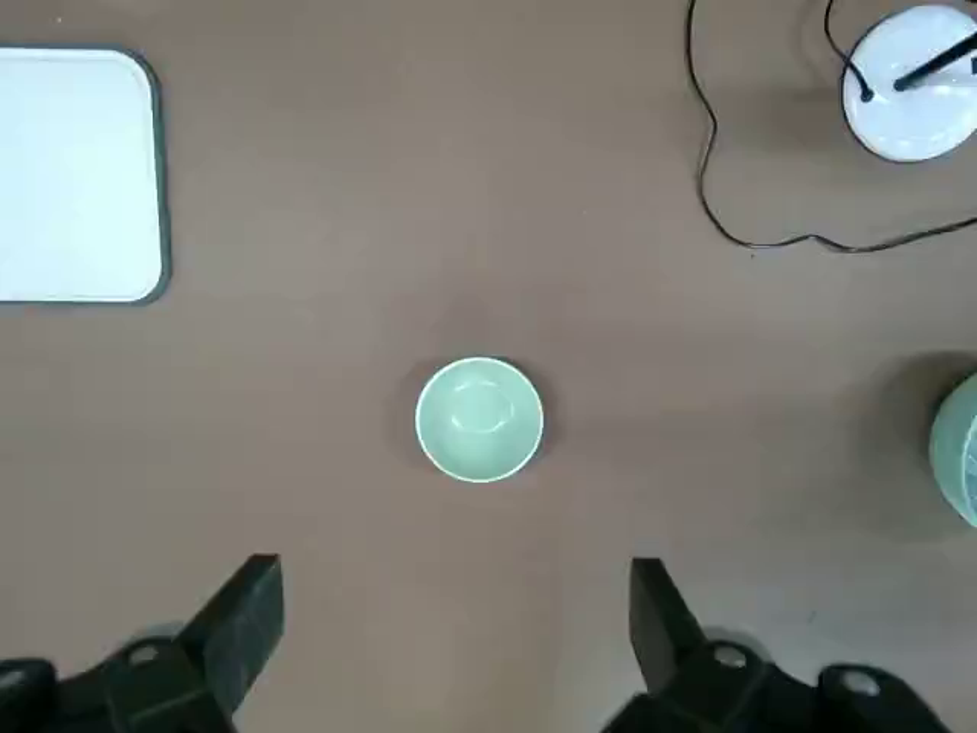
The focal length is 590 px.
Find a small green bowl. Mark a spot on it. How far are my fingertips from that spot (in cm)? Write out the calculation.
Where the fingertips would meet: at (459, 567), depth ~ 15.6 cm
Small green bowl: at (480, 408), depth ~ 60.1 cm
Forward = object depth - fingertip depth = 60.1 - 15.6 = 44.5 cm
Right of the fingertips ~ -0.3 cm
Down from the fingertips ~ -1.7 cm
Distance = sqrt(forward**2 + right**2 + down**2) = sqrt(44.5**2 + (-0.3)**2 + (-1.7)**2) = 44.5 cm
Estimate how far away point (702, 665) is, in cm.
9.5
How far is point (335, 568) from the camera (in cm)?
63.8
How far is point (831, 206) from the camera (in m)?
0.585
